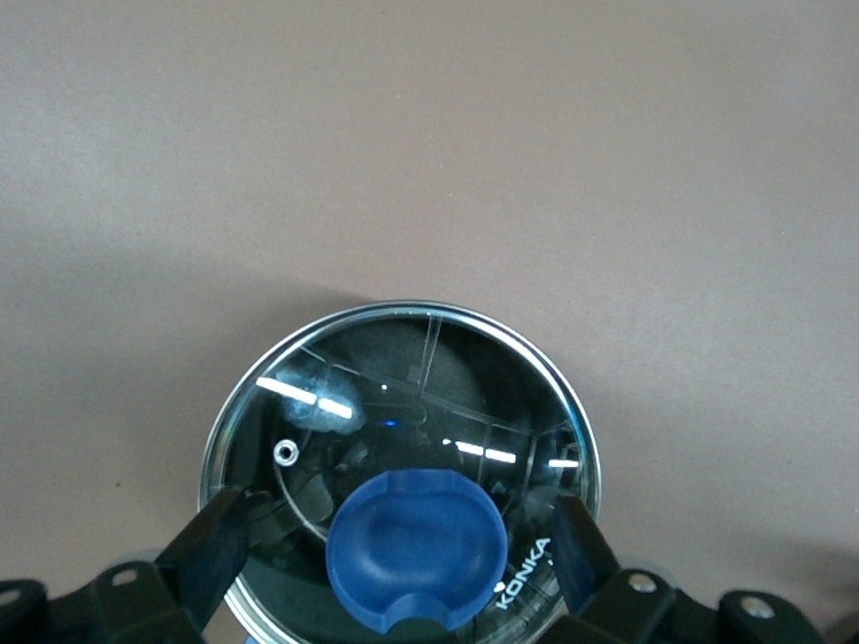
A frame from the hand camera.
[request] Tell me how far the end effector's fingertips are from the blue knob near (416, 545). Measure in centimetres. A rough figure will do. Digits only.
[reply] 2
